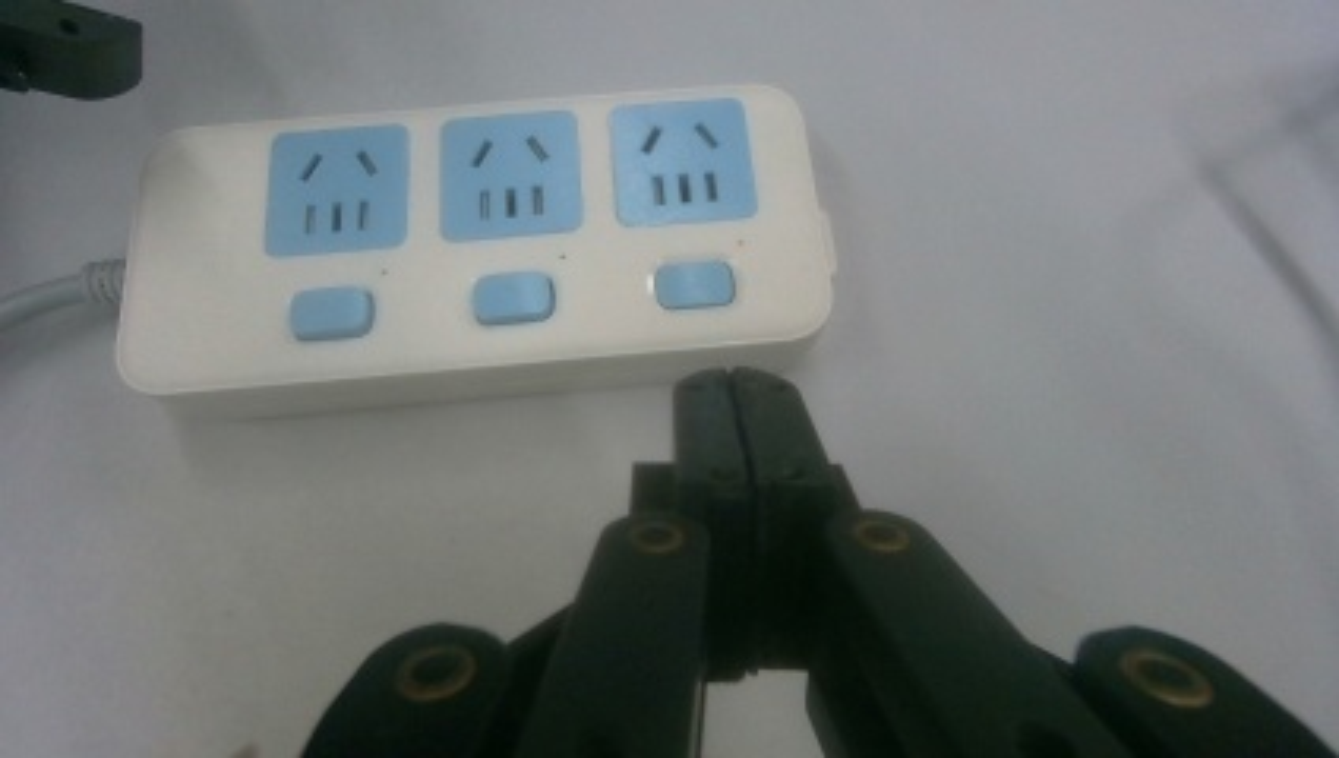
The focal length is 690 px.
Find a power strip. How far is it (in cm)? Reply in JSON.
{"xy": [475, 238], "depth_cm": 16.2}
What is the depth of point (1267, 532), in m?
0.17
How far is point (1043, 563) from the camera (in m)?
0.17
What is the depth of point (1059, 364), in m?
0.19
